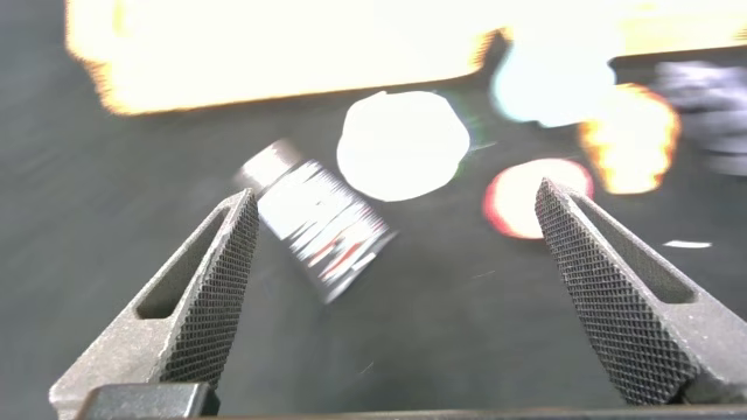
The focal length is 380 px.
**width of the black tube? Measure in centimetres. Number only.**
8

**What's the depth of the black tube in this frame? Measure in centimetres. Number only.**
33

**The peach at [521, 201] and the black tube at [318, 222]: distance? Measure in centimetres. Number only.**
18

